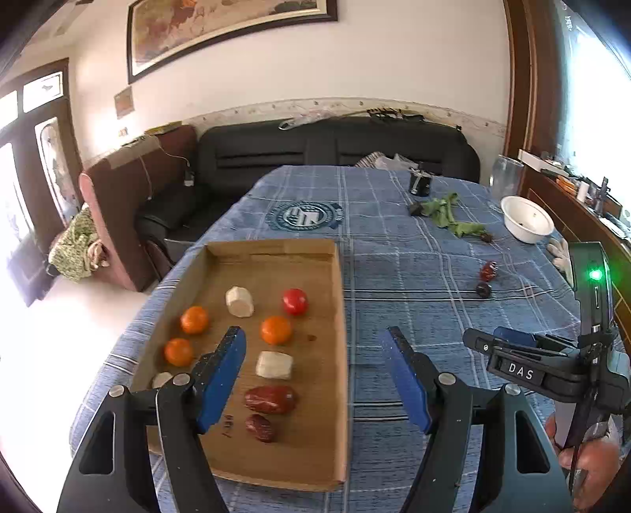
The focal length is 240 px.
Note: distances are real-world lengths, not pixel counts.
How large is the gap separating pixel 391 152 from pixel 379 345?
1.266 m

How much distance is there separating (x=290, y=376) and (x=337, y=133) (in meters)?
1.344

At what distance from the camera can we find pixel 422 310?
0.285 m

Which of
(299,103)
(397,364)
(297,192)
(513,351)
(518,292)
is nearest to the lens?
(397,364)

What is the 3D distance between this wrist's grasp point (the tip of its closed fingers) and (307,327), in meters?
0.145

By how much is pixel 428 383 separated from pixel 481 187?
30.12 inches

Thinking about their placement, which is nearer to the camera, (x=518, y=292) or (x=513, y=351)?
(x=513, y=351)

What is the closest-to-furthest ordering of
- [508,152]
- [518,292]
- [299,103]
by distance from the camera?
[518,292] < [508,152] < [299,103]

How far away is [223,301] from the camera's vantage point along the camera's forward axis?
302 millimetres

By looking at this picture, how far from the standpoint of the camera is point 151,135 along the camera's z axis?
1160 millimetres

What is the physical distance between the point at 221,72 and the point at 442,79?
1531mm

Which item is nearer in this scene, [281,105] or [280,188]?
[280,188]

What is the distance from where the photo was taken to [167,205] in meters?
1.205

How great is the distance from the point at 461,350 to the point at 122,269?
170.3 cm

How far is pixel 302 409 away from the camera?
19.5 cm

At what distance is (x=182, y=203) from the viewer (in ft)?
4.163

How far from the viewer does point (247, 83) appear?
51.24 inches

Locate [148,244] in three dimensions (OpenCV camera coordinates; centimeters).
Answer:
(-101.7, -13.4, 123.4)

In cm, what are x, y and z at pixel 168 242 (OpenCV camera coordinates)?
(-78.9, -12.9, 114.5)

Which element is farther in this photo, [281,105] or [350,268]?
[281,105]

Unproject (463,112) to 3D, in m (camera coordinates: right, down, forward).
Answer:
(0.981, -1.008, 1.135)

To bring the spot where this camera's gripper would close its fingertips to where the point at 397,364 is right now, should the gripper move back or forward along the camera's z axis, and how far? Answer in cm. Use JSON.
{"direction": "back", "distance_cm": 3.7}

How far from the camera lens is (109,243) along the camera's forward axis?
106.5 cm

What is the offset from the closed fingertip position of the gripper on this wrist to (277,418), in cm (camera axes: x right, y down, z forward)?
(-3.3, 10.3, 5.6)

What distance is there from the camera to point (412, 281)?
0.328 meters

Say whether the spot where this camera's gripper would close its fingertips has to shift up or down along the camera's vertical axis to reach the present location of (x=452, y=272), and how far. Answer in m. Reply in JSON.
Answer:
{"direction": "up", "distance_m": 0.025}

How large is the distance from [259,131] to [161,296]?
1.347m
